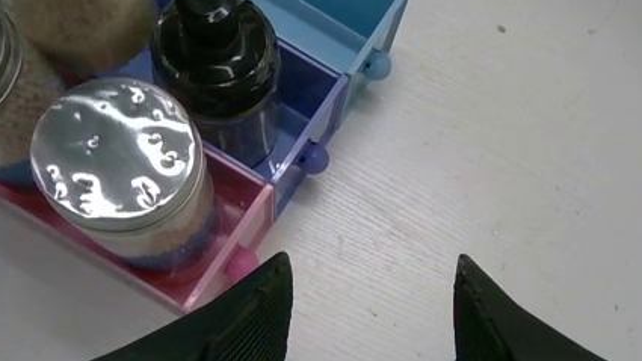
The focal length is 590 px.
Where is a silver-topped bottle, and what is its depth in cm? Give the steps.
Location: (115, 151)
Endpoints: (85, 234), (181, 108)
Size in pixels = sqrt((181 - 85)^2 + (234 - 108)^2) = 158 px
Physical size: about 5.7 cm
Distance = focal length * physical size / size in pixels = 590 * 5.7 / 158 = 21.3 cm
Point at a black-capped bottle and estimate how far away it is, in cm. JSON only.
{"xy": [216, 43], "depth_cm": 26.0}
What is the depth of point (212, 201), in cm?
28.1
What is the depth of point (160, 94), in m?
0.22
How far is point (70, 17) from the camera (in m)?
0.24
